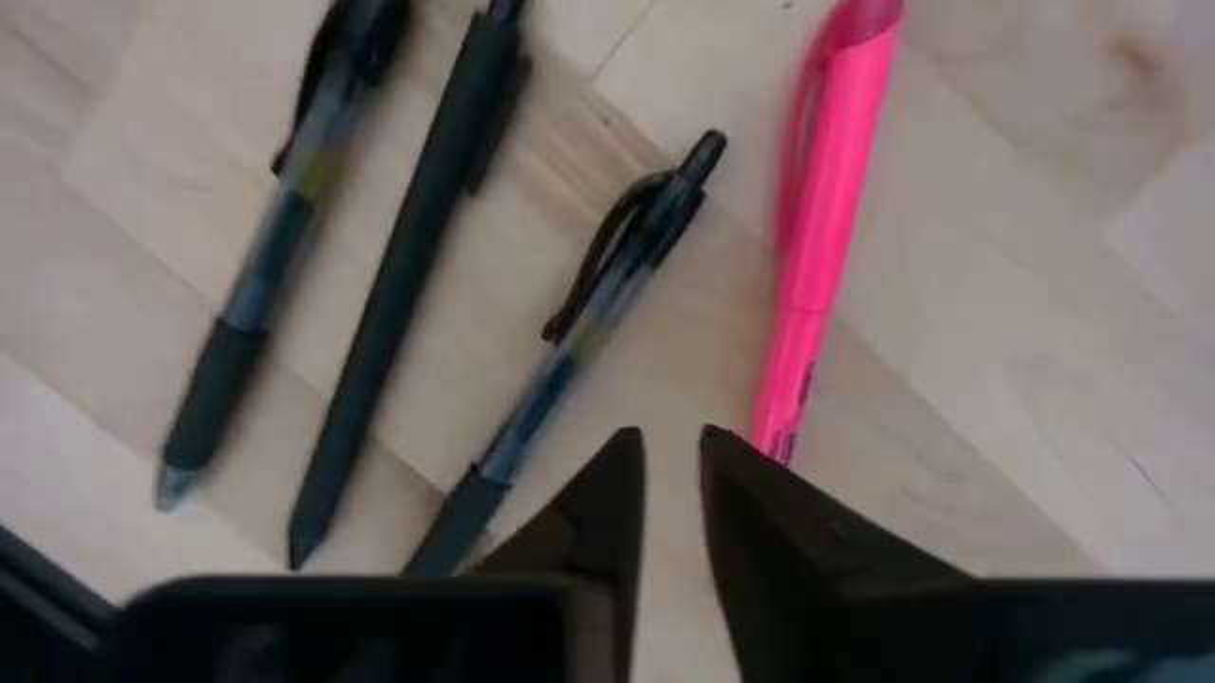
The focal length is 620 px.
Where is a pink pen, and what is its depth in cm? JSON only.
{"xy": [849, 57], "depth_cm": 11.4}
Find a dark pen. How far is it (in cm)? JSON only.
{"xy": [490, 69], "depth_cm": 11.8}
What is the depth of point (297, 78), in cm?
12.5
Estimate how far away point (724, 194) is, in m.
0.129
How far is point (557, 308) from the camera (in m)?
0.137
